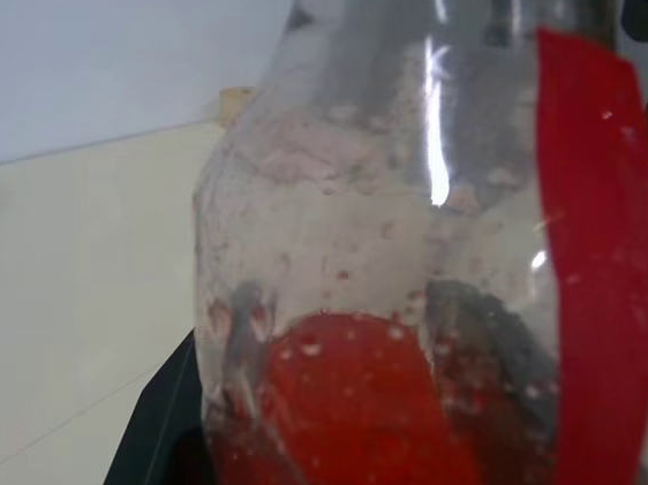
**Tell me how far into the scene the red-orange drink seen at (x=369, y=447) sits, measured from the camera. Give it in mm. Roughly is fine. Write numbers in words.**
sixty-two millimetres

**Report the depth value at pixel (x=453, y=462). Give it in mm. Roughly is fine. Write numbers in words.**
sixty-three millimetres

**For this image, determine the depth of pixel (x=570, y=484). Give it in mm. Roughly is fine. Write numbers in words.**
sixty-seven millimetres

